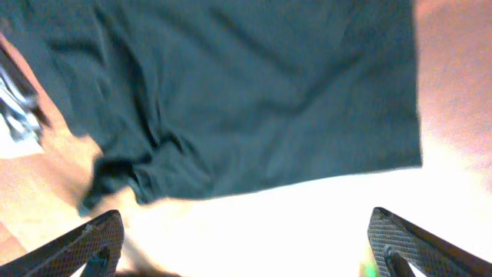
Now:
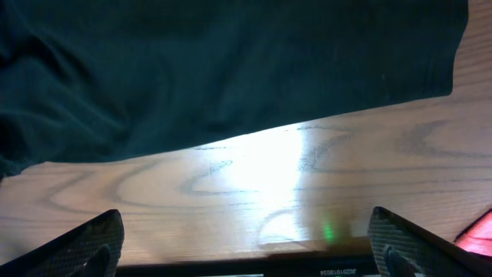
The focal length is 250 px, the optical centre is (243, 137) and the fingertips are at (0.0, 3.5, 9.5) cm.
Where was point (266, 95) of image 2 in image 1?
[295, 162]
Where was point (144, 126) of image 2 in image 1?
[223, 179]
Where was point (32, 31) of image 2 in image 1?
[170, 129]
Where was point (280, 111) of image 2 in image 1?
[306, 172]
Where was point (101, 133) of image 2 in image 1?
[198, 182]
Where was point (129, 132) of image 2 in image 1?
[214, 183]
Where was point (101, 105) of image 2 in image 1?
[200, 167]
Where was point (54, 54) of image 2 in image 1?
[179, 141]
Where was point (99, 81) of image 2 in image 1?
[200, 155]
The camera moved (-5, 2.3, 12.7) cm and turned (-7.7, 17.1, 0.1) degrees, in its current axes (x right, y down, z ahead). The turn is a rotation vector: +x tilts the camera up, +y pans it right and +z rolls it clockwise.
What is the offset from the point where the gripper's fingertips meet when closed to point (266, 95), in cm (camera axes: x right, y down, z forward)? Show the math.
Same point in image 1: (295, 162)
Lens distortion: small
With the camera's turn undone = (295, 162) rotated by (7.7, -17.1, -0.1) degrees = (219, 128)
Shift in x = 219 − 266 = -47 px
Pixels from centre = 219 − 243 = -24 px
Depth = (focal length × move right − pixels from centre × move ahead) / shift = (250 × (-5) − (-24) × 12.7) / (-47) = (-1250 − (-304.8)) / (-47) = -945.2 / (-47) = 20.1 cm
Right of the camera = (x − centre x) × depth / focal length = (266 − 243) × 20.1 / 250 = 1.8 cm
Down from the camera = (y − centre y) × depth / focal length = (95 − 137) × 20.1 / 250 = -3.4 cm
Offset = (right, down, depth) − fingertips = (1.8, -3.4, 20.1) − (0.0, 3.5, 9.5) = (1.8, -6.9, 10.6) cm
If I closed now, would that point be between the fingertips? no
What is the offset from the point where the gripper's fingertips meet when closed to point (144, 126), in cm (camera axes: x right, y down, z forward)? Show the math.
Same point in image 1: (223, 179)
Lens distortion: small
With the camera's turn undone = (223, 179) rotated by (7.7, -17.1, -0.1) degrees = (144, 147)
Shift in y = 147 − 126 = 21 px
Pixels from centre = 147 − 137 = 10 px
Depth = (focal length × move down − pixels from centre × move ahead) / shift = (250 × 2.3 − 10 × 12.7) / 21 = (575 − 127) / 21 = 448 / 21 = 21.3 cm
Right of the camera = (x − centre x) × depth / focal length = (144 − 243) × 21.3 / 250 = -8.4 cm
Down from the camera = (y − centre y) × depth / focal length = (126 − 137) × 21.3 / 250 = -0.9 cm
Offset = (right, down, depth) − fingertips = (-8.4, -0.9, 21.3) − (0.0, 3.5, 9.5) = (-8.4, -4.4, 11.8) cm
If I closed now, would that point be between the fingertips? no
